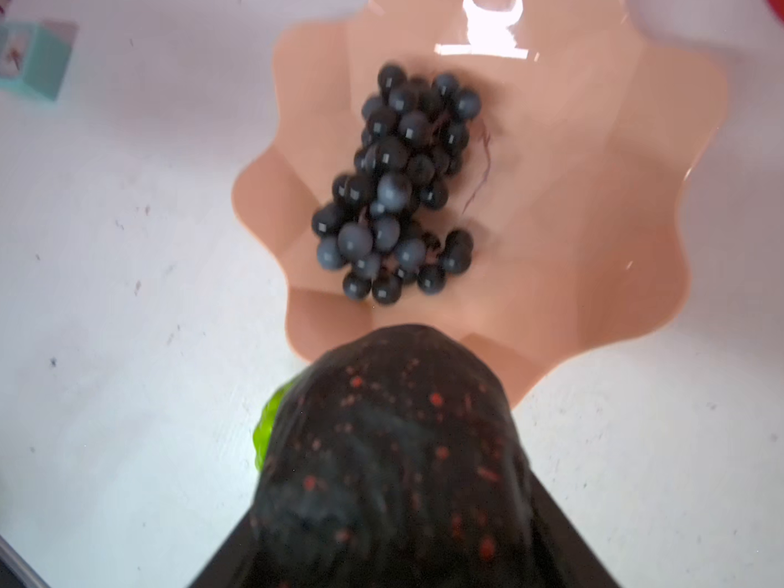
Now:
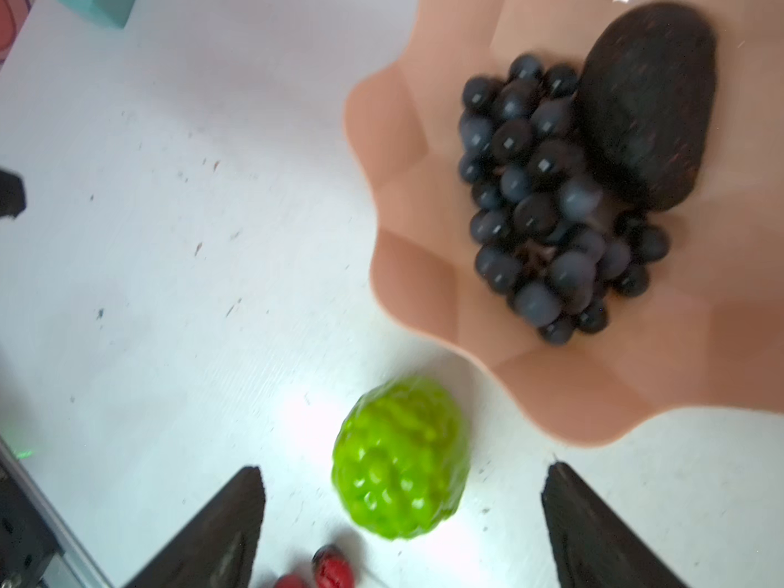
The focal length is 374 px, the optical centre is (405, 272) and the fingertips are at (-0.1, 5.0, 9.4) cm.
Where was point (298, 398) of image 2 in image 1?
[238, 407]
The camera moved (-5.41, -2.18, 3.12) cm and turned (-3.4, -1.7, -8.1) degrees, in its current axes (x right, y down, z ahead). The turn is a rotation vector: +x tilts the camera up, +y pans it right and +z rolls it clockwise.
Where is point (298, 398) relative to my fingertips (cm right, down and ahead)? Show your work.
Match in image 1: (238, 407)
Lens distortion: small
Corrected for the turn = (238, 407) rotated by (3.4, 1.7, 8.1) degrees = (239, 358)
Parallax in x = 239 - 298 = -59 px
Pixels from centre = 239 - 405 = -166 px
Depth = (focal length * move right - pixels from centre * move ahead) / parallax = (374 * (-5.41) - (-166) * 3.12) / (-59) = (-2023.34 - (-517.92)) / (-59) = -1505.42 / (-59) = 25.5 cm
Right of the camera ~ -7.2 cm
Down from the camera ~ 8.0 cm
From the fingertips = (right, down, depth) - fingertips = (-7.2, 8.0, 25.5) - (-0.1, 5.0, 9.4) = (-7.1, 3.0, 16.1) cm
Between the fingers? no
